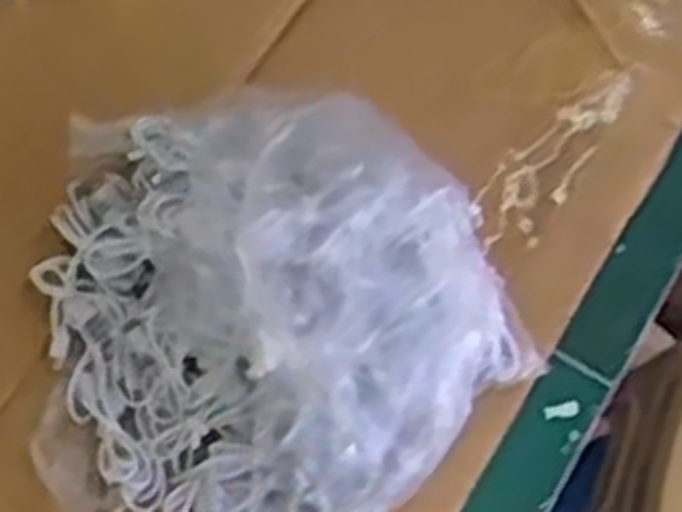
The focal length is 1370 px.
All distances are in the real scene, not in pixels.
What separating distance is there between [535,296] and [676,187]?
0.396 feet

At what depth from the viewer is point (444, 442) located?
2.387 ft

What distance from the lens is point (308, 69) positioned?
1020 millimetres

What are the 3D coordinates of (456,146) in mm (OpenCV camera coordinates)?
(80, -77, 987)

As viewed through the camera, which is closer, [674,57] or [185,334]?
[185,334]

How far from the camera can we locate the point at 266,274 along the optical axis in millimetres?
744

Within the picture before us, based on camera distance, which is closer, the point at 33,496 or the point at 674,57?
the point at 33,496

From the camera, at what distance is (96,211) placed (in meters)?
0.84

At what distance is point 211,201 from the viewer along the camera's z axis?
0.78 m

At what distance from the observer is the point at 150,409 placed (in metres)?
0.77

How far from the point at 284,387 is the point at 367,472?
0.07 metres

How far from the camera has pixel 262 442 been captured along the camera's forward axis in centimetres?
74.4

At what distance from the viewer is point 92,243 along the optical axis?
803mm

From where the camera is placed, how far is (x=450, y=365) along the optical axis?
771 millimetres

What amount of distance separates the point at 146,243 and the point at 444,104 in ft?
0.93

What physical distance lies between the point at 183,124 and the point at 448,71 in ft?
0.74

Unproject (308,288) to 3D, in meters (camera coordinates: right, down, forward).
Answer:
(-0.018, 0.018, 0.738)

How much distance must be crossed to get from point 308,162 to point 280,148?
0.062 feet

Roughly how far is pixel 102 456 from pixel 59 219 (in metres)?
0.15

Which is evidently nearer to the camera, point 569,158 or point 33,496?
point 33,496

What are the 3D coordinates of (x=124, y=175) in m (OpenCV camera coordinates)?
(-0.131, -0.049, 0.826)
